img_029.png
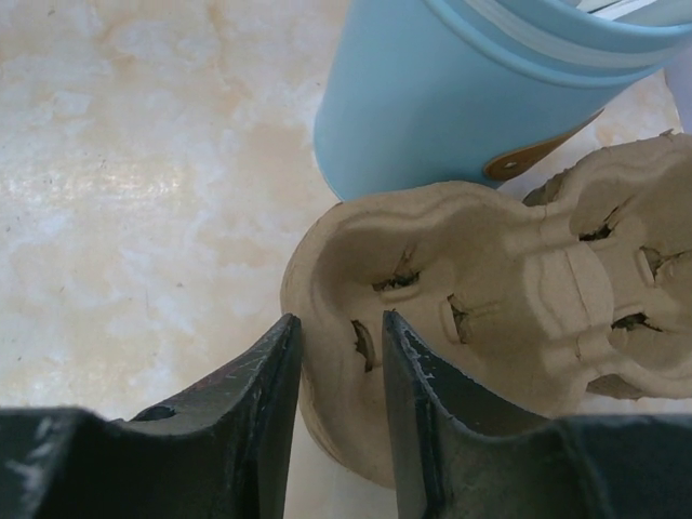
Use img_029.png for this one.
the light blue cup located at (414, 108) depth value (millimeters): 163
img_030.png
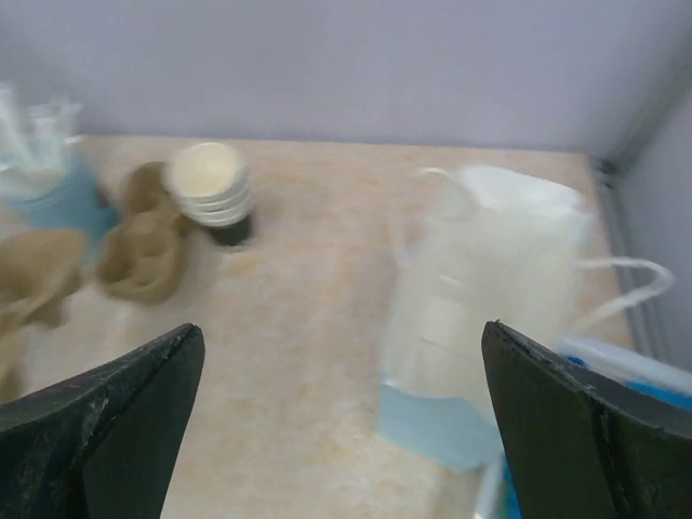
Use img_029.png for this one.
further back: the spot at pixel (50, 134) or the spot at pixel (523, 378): spot at pixel (50, 134)
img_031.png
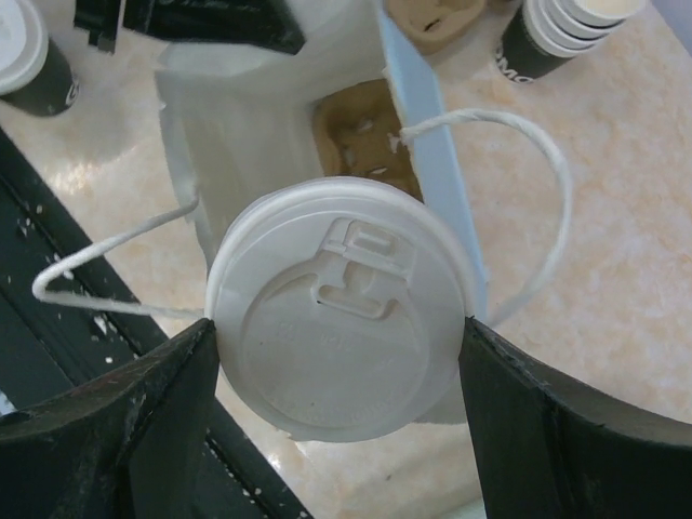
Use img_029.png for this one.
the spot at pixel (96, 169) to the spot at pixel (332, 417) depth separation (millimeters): 76
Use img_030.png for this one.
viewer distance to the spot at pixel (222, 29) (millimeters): 652
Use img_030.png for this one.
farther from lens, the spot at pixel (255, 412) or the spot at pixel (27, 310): spot at pixel (255, 412)
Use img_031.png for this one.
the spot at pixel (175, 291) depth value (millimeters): 482
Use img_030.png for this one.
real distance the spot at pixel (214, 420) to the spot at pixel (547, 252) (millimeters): 431
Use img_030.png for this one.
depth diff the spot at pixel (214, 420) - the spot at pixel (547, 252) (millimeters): 176
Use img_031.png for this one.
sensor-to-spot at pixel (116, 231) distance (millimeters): 477
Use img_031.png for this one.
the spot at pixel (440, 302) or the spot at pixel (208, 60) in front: spot at pixel (440, 302)
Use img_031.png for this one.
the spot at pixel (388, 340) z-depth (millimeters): 144
